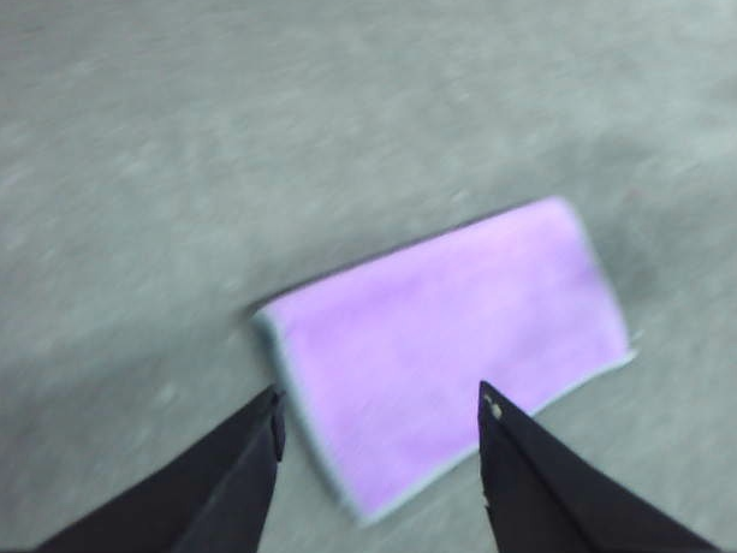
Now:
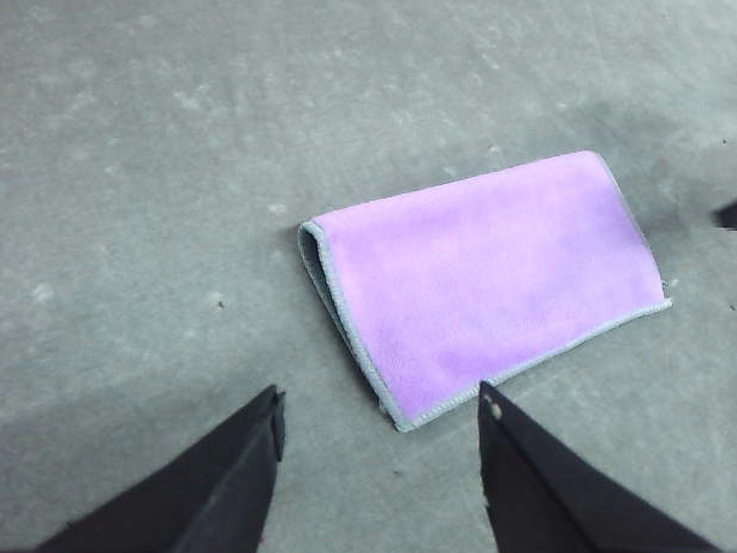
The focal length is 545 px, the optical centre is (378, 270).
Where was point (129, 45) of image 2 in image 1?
[66, 101]
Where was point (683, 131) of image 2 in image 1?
[656, 157]
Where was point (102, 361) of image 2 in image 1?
[50, 479]
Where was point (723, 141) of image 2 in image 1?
[696, 165]
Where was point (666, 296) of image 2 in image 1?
[631, 347]
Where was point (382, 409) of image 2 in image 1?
[343, 504]
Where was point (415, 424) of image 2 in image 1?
[375, 518]
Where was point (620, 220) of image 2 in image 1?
[588, 269]
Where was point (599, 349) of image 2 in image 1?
[562, 412]
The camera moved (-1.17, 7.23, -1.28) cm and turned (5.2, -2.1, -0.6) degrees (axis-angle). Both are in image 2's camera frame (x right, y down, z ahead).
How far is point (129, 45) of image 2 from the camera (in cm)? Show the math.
Same point in image 1: (66, 101)
Lens distortion: small
Corrected for the turn = (66, 101) rotated by (-5.2, 2.1, 0.6) degrees = (100, 154)
Parallax in y = 154 - 45 = 109 px
Pixels from centre = 154 - 270 = -116 px
Depth = (focal length · move down - pixels from centre · move ahead) / parallax = (545 · 7.23 - (-116) · (-1.28)) / 109 = (3940.35 - 148.48) / 109 = 3791.87 / 109 = 34.8 cm
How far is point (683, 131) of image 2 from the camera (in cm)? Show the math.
Same point in image 1: (656, 157)
Lens distortion: small
Corrected for the turn = (656, 157) rotated by (-5.2, 2.1, 0.6) degrees = (678, 209)
Parallax in y = 209 - 131 = 78 px
Pixels from centre = 209 - 270 = -61 px
Depth = (focal length · move down - pixels from centre · move ahead) / parallax = (545 · 7.23 - (-61) · (-1.28)) / 78 = (3940.35 - 78.08) / 78 = 3862.27 / 78 = 49.5 cm
